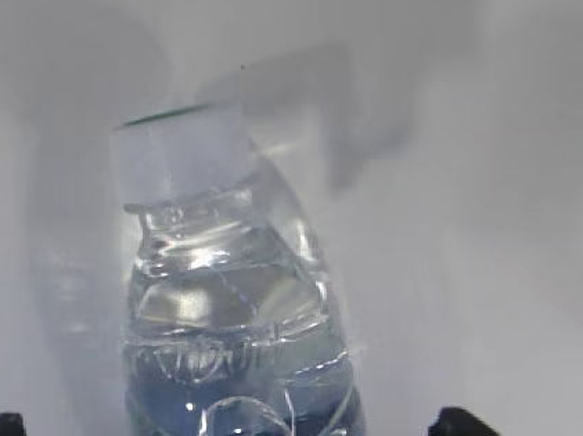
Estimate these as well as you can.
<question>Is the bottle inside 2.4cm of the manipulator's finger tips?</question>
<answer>No.</answer>
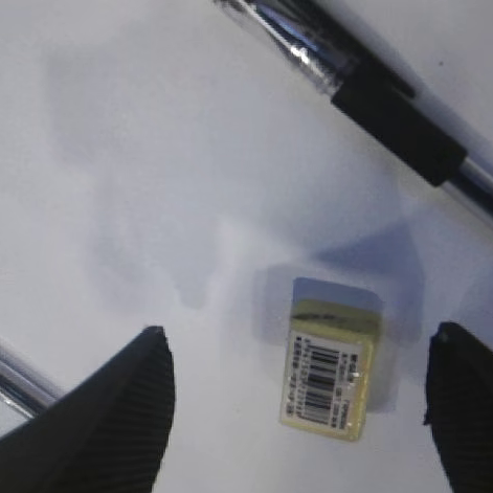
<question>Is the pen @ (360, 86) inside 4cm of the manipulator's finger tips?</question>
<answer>No.</answer>
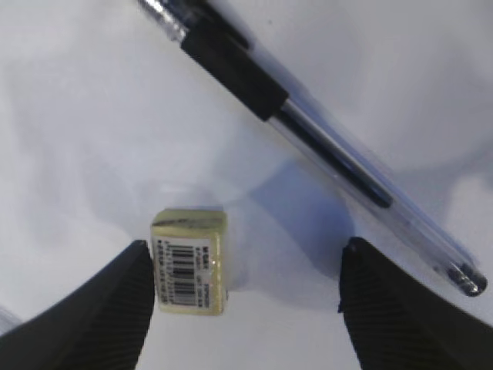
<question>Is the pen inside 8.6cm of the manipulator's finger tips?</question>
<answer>Yes.</answer>
